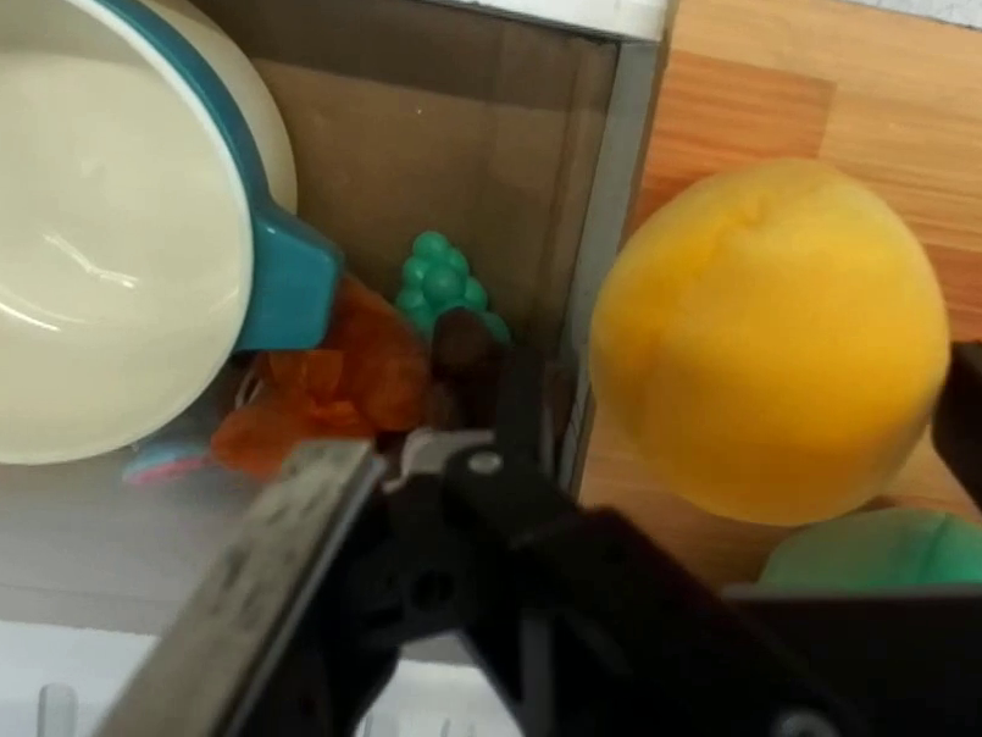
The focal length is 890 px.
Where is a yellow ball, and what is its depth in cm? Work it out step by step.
Location: (767, 317)
Opposite edges: (656, 472), (894, 214)
Apparent size = sqrt((894 - 656)**2 + (472 - 214)**2) = 351 px
Real size ~ 6.1 cm
Depth = focal length * real size / apparent size = 890 * 6.1 / 351 = 15.5 cm
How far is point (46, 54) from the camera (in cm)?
24.7
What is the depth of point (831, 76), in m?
0.186
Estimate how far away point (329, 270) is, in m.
0.231
